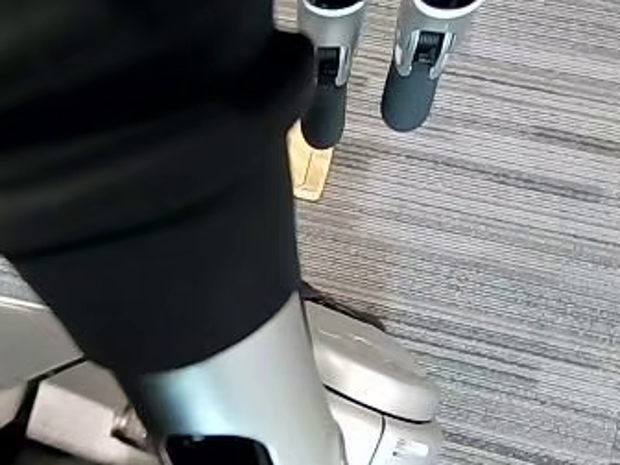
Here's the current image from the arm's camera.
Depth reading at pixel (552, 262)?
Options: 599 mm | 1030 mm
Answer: 599 mm
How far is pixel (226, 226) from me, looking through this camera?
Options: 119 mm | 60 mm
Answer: 60 mm
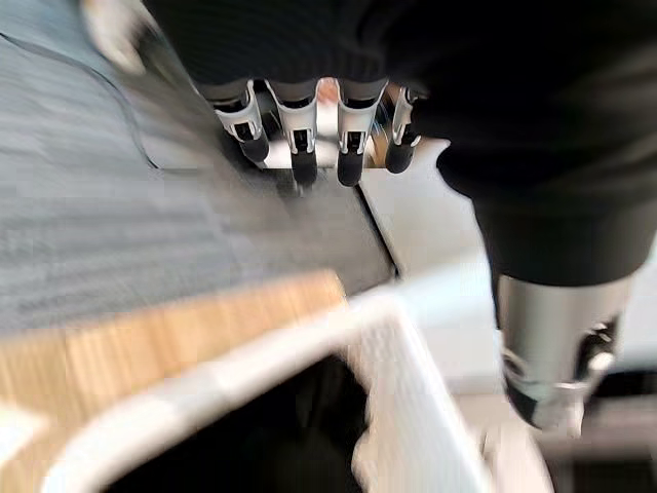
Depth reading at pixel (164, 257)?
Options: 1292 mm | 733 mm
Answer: 733 mm
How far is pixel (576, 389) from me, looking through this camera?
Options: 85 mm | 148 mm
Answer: 85 mm
